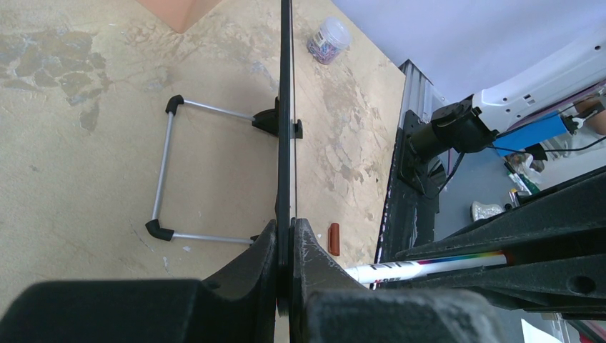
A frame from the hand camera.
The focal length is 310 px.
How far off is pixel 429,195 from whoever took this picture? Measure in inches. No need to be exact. 22 in.
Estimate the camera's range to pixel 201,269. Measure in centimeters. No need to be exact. 29 cm.
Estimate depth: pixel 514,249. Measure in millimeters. 153 mm.
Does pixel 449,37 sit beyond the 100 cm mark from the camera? No.
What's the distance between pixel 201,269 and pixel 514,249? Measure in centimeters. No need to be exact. 25 cm.
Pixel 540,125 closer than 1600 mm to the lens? Yes.
